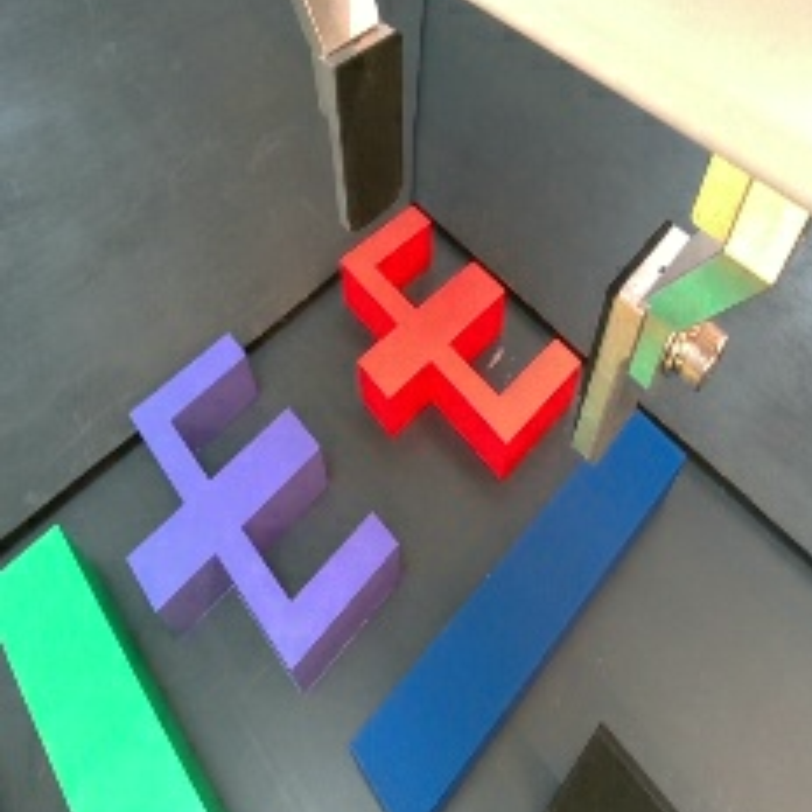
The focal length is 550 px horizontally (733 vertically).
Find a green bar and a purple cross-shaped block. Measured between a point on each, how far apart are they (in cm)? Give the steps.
Green bar: at (131, 785), depth ~ 21.8 cm
Purple cross-shaped block: at (211, 547), depth ~ 27.4 cm
Offset in the image plane ~ 6.2 cm
Depth offset = 27.4 - 21.8 = 5.6 cm
Distance = sqrt(offset in the image plane**2 + depth offset**2) = sqrt(6.2**2 + 5.6**2) = 8.4 cm
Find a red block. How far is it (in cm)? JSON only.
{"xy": [421, 358], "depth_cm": 33.2}
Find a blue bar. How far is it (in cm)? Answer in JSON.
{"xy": [435, 726], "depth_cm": 23.0}
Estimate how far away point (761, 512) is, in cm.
31.6
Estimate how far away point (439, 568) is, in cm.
30.2
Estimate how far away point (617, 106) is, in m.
0.35
